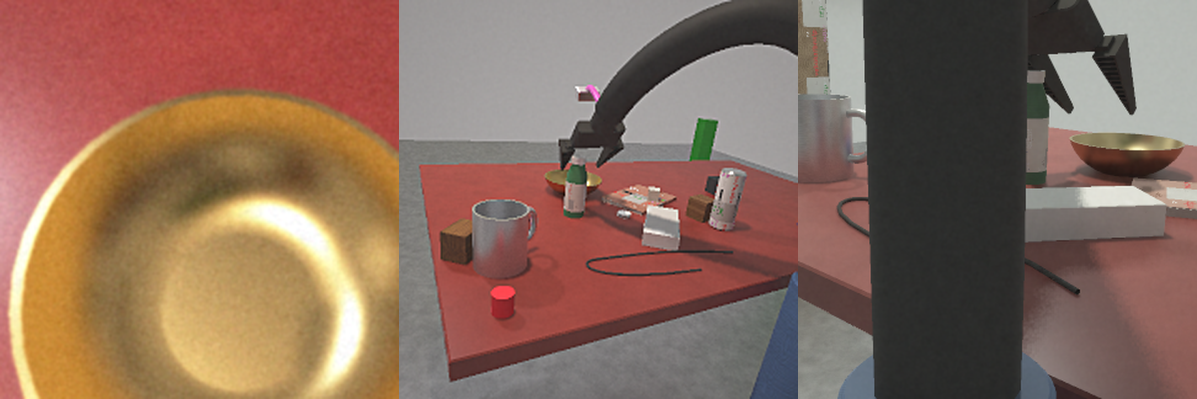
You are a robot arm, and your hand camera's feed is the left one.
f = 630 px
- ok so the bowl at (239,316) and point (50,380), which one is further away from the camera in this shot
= bowl at (239,316)
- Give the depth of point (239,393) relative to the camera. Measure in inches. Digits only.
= 8.9
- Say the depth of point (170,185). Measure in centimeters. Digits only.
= 24.7
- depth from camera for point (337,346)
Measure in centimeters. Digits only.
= 23.1
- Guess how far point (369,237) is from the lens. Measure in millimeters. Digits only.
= 236
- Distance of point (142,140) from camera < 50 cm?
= Yes
